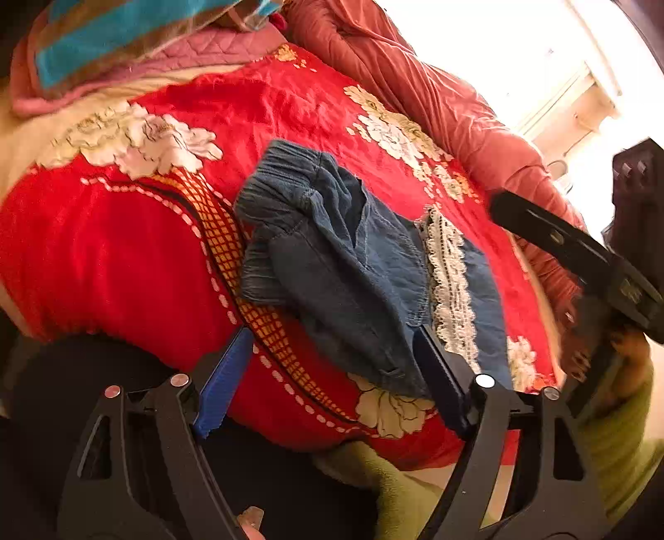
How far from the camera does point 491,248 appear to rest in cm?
49.1

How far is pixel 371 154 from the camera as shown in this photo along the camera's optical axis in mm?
355

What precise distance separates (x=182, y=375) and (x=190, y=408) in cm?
1.5

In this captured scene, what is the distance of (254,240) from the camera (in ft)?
0.450

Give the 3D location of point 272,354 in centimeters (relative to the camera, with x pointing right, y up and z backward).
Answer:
(-3.2, -4.8, -13.0)

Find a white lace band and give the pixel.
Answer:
[450, 283]

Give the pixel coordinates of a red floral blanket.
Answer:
(125, 258)

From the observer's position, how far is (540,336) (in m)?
0.413

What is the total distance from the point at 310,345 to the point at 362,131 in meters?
0.364

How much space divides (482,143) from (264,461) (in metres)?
0.855

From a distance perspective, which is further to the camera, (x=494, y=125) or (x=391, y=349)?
(x=494, y=125)

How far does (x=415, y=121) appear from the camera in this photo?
2.021 ft

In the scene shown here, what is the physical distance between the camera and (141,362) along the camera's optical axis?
3.79 inches

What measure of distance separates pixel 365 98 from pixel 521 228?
56.4 cm

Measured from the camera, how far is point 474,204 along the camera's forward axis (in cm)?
56.5

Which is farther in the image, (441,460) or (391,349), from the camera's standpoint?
(441,460)

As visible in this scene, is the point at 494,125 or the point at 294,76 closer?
the point at 294,76

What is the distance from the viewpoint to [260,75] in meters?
0.315

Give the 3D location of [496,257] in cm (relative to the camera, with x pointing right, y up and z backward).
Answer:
(36.9, 1.8, -48.4)
